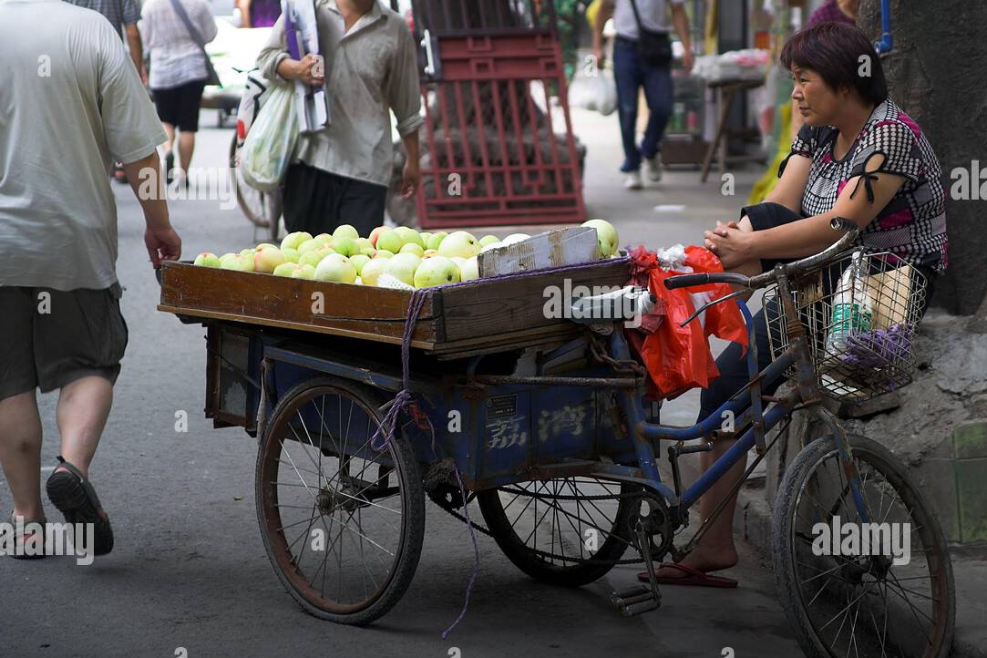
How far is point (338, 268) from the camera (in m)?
8.633
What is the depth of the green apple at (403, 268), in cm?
849.2
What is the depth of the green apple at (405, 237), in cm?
954.7
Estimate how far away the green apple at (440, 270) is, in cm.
834.4
